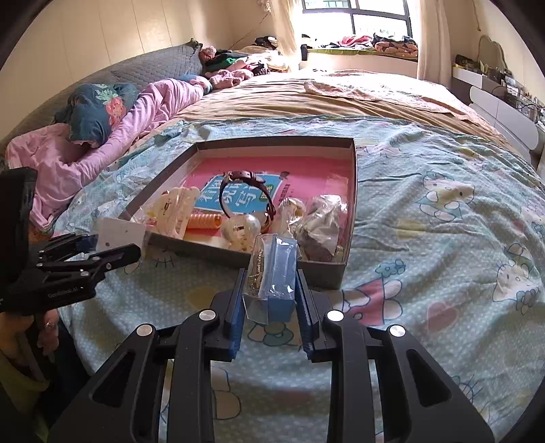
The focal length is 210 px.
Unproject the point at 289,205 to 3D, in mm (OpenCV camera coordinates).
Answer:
(20, -19, 216)

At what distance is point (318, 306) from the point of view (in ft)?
0.27

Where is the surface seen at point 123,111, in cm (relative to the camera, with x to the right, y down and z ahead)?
(-58.2, -44.6, 58.8)

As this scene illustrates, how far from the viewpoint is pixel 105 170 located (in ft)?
1.69

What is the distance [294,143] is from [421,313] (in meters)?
0.29

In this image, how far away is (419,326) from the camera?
0.12 m

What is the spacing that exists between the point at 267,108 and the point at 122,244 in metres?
0.62

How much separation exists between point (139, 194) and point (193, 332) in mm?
297

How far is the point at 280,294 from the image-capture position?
0.10 m

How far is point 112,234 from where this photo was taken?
174 mm

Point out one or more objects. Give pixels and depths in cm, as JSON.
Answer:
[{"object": "blue jewelry packet", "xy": [274, 277], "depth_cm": 10.3}, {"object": "watch", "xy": [245, 175], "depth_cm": 18.9}]

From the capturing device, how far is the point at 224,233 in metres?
0.19

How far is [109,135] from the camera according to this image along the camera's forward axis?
55.4cm

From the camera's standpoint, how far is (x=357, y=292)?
16.1cm

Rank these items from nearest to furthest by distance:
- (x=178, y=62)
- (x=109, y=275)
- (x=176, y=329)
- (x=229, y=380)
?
(x=176, y=329), (x=229, y=380), (x=109, y=275), (x=178, y=62)

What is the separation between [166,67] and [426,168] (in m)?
2.05

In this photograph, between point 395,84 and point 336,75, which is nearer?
point 395,84

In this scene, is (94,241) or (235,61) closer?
(94,241)
